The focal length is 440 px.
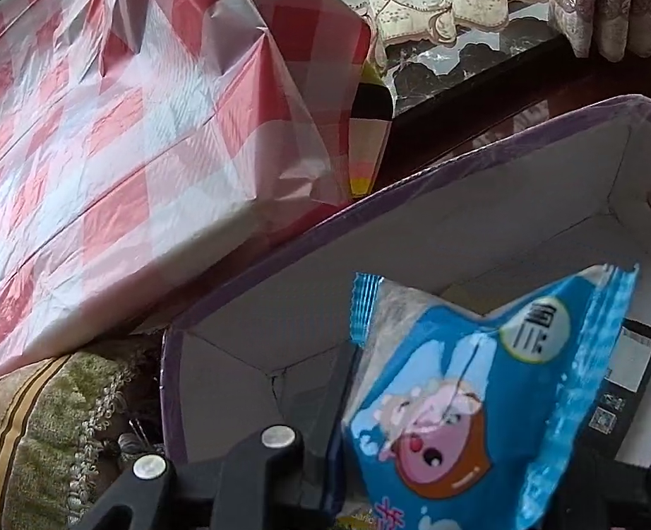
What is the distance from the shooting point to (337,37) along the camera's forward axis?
0.413 m

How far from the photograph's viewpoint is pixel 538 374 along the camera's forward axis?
59 mm

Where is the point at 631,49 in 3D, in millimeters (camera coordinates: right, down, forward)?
(745, -548, 791)

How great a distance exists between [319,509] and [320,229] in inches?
6.25

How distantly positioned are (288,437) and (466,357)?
0.128 ft

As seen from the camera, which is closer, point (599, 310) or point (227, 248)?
point (599, 310)

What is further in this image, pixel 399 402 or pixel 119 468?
pixel 119 468

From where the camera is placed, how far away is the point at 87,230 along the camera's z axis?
249 mm

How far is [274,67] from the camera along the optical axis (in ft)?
0.741

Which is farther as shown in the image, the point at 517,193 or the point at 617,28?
the point at 617,28

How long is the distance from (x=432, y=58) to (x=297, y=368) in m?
0.980

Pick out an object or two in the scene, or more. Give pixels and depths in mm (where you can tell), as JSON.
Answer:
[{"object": "dark packet", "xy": [635, 369], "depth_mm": 207}, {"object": "striped cushion", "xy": [18, 440]}]

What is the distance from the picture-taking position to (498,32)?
965mm

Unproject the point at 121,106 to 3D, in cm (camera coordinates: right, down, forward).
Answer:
(-17.6, -12.6, 31.9)

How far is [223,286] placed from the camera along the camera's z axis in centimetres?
22.1

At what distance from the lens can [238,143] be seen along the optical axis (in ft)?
0.722

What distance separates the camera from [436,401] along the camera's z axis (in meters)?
0.067

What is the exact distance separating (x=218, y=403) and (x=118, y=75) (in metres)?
0.316
